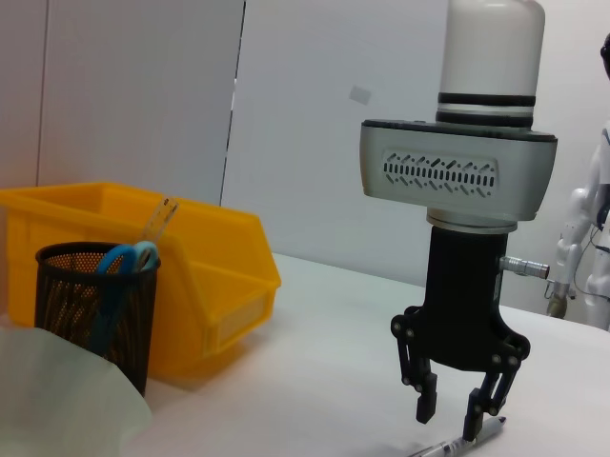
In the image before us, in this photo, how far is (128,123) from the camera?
66.3cm

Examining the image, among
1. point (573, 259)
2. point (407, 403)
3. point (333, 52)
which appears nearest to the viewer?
point (407, 403)

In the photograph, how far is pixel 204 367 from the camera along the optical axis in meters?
0.49

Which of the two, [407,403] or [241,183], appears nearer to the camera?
[407,403]

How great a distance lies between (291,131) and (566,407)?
53.5 cm

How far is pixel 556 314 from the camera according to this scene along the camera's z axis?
7.502 feet

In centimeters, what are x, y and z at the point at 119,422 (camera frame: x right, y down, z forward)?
(-9.7, 10.4, 31.6)

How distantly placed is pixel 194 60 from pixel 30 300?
0.40 m

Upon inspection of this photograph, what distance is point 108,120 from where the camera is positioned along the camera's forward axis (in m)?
0.63

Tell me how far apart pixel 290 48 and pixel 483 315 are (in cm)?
62.6

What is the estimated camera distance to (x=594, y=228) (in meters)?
2.12

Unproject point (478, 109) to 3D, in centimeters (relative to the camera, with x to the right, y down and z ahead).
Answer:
(9.2, -6.2, 29.9)

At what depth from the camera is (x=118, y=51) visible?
623 mm

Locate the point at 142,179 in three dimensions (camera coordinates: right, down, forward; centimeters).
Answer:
(-19.1, -6.2, 71.4)

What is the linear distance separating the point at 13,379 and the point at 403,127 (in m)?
0.28

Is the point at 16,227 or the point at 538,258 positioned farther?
the point at 538,258

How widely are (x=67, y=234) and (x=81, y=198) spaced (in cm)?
11.0

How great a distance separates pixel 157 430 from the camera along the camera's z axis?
0.39 m

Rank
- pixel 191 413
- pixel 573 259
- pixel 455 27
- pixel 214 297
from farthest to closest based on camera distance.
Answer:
pixel 573 259, pixel 214 297, pixel 191 413, pixel 455 27

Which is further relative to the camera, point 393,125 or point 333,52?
point 333,52

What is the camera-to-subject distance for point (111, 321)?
390 mm

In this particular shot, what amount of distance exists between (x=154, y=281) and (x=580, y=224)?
204.4 cm

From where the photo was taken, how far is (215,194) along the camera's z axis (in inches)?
35.76
